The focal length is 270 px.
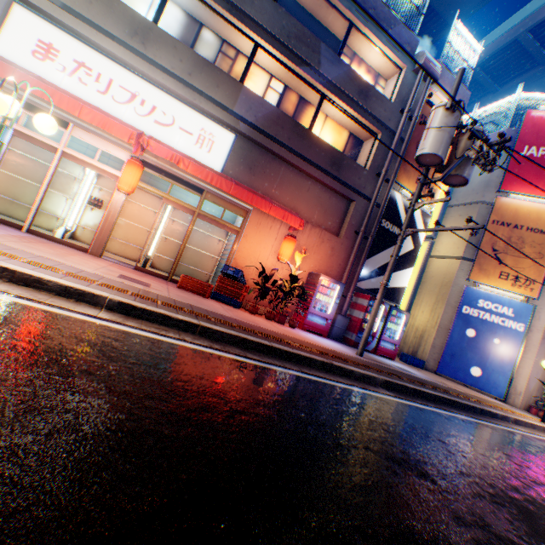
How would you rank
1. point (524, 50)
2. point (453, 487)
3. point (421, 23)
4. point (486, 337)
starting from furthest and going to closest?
point (421, 23) → point (524, 50) → point (486, 337) → point (453, 487)

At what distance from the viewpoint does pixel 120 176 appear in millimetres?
7887

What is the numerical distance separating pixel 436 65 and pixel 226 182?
1058 centimetres

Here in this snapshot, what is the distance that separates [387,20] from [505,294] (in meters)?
12.6

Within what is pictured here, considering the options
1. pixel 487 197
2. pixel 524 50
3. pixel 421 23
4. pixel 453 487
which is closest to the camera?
pixel 453 487

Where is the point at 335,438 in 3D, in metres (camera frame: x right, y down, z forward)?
(0.62, 1.65, 2.72)

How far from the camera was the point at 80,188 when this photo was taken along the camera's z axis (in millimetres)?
8922

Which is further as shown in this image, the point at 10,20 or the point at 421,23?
the point at 421,23

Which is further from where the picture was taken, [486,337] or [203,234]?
[486,337]

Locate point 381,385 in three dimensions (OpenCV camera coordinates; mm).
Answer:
(2417, 2492, 6020)

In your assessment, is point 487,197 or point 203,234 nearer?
point 203,234

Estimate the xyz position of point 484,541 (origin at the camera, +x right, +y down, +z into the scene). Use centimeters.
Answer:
(155, 197, 199)

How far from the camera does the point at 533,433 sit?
784cm

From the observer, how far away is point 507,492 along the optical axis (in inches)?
119

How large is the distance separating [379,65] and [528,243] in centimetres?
1035

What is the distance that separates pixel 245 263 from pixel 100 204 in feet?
16.5

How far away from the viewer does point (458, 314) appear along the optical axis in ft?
42.0

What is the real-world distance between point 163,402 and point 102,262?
20.3 ft

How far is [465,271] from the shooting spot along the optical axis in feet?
43.4

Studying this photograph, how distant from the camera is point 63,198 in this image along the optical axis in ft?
29.0

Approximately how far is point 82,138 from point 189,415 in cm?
852

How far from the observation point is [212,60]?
936 centimetres

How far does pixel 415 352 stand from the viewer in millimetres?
13641
